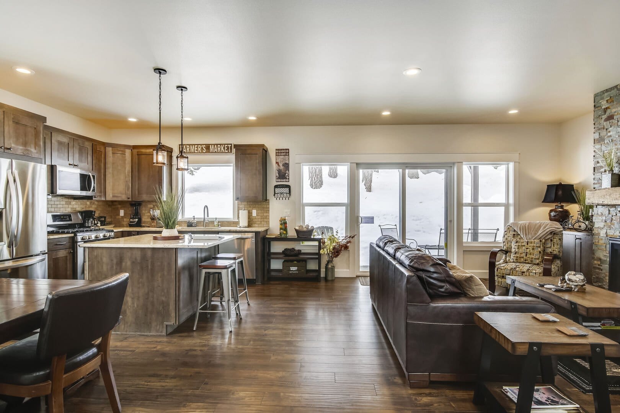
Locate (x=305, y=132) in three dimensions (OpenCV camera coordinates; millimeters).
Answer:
(-88, -1361, 5551)

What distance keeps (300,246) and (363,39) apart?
12.1ft

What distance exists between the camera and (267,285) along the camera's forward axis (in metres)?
4.91

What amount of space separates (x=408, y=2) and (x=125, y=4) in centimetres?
201

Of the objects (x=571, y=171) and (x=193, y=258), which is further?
(x=571, y=171)

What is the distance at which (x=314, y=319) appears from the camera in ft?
11.1

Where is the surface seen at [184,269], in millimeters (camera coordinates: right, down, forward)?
(-1309, 656, 3129)

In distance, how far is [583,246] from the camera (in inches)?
158

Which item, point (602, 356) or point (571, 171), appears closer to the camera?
point (602, 356)

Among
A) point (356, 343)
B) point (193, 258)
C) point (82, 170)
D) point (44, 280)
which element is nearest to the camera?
point (44, 280)

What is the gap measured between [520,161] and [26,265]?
7326 mm

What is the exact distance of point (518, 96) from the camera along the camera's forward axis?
3943 mm

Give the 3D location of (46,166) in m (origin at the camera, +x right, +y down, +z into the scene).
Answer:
(-3.44, -0.52, 3.92)

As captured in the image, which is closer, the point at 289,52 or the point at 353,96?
the point at 289,52

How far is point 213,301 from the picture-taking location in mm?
3910

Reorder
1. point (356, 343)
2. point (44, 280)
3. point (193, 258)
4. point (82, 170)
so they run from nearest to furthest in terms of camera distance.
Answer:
point (44, 280), point (356, 343), point (193, 258), point (82, 170)

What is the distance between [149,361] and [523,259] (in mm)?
4800

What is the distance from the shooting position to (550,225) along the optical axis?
422 cm

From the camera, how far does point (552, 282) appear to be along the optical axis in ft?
10.0

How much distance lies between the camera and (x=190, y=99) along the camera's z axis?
412 cm

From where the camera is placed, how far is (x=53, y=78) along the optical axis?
11.2 feet

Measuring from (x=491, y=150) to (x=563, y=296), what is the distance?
3.43m

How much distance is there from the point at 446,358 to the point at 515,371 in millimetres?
458
